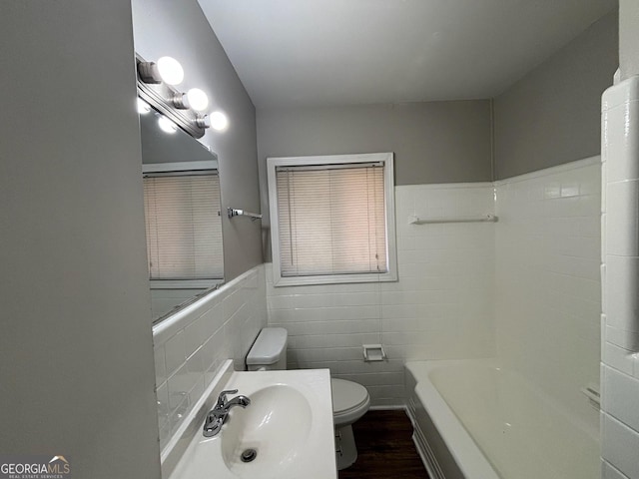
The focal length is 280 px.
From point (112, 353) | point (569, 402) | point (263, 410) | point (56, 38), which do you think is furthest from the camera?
point (569, 402)

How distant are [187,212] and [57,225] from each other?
73 centimetres

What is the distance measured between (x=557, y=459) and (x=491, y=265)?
124 centimetres

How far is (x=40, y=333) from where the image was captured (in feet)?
1.00

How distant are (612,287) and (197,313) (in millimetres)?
1152

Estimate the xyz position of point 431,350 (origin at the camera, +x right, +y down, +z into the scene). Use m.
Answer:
(0.91, 0.90, 2.27)

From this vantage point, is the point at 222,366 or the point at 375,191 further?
the point at 375,191

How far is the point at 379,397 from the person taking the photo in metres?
2.30

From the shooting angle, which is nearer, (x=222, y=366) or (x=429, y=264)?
(x=222, y=366)

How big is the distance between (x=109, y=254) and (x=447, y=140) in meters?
2.40

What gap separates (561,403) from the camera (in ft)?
5.50

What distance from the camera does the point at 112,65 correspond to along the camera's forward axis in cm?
44

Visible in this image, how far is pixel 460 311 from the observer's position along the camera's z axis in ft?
7.44

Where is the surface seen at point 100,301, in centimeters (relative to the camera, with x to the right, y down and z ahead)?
(-31, 9, 40)

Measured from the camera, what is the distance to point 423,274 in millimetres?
2260

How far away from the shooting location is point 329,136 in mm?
2225

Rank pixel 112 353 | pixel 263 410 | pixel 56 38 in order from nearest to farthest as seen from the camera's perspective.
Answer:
pixel 56 38, pixel 112 353, pixel 263 410

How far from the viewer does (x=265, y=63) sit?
5.44 feet

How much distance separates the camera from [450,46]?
1.56 metres

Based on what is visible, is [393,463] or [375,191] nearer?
[393,463]

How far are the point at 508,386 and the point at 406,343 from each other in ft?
2.46

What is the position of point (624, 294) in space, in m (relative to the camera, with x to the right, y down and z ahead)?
(0.62, 0.11, 0.57)

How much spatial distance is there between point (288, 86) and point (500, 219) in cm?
188
